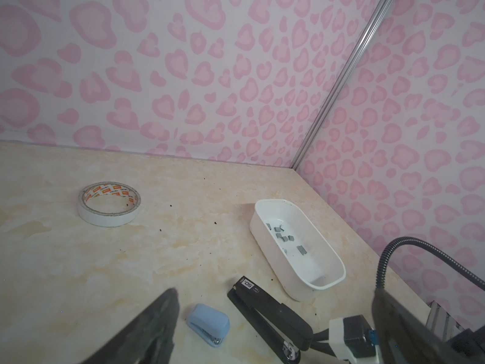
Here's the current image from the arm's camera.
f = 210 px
If an object sitting exactly at the photo's centre swapped places with the tape roll at x=108, y=204, which way would that object move, left or right?
(A) right
(B) left

B

Suppose a robot drags the tape roll at x=108, y=204 a little to the left. Relative to the image, is that away from the centre or toward the centre?
(A) toward the centre
(B) away from the centre

B

